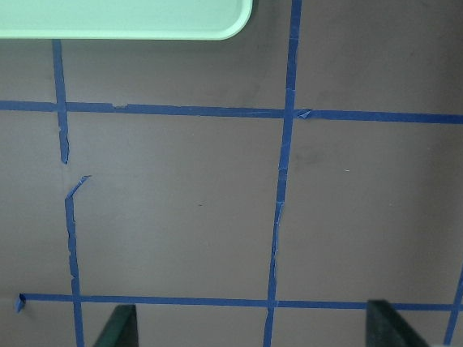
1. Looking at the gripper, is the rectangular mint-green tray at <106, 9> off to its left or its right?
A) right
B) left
B
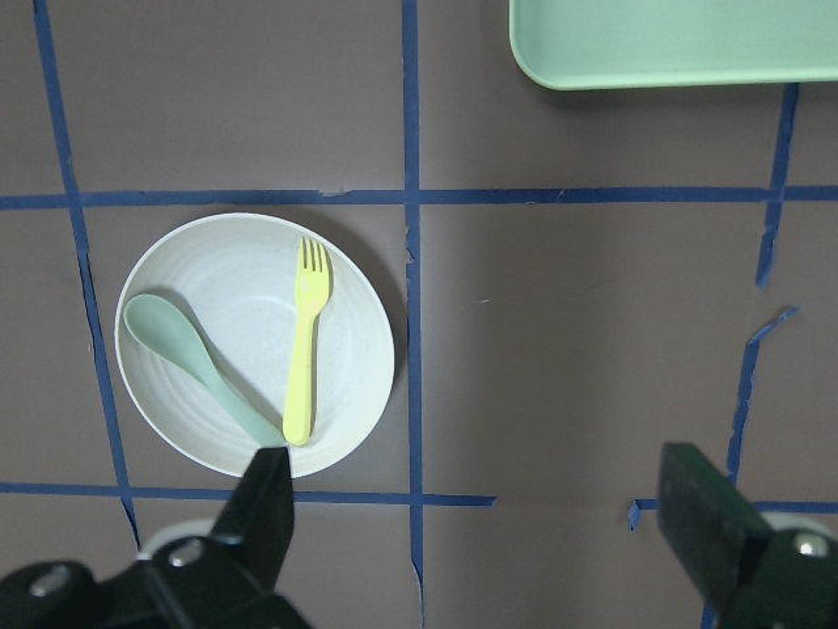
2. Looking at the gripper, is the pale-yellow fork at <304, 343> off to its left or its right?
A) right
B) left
B
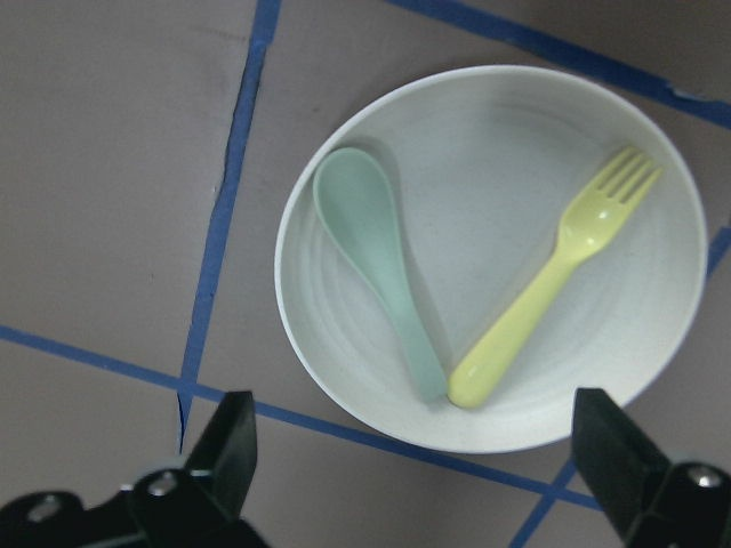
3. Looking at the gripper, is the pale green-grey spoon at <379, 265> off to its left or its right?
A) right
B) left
B
